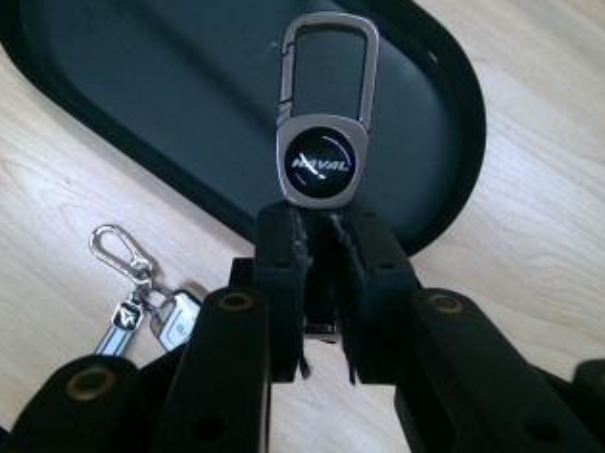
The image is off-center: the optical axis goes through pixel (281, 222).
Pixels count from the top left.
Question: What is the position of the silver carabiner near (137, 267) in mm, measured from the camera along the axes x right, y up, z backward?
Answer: (-90, -28, -260)

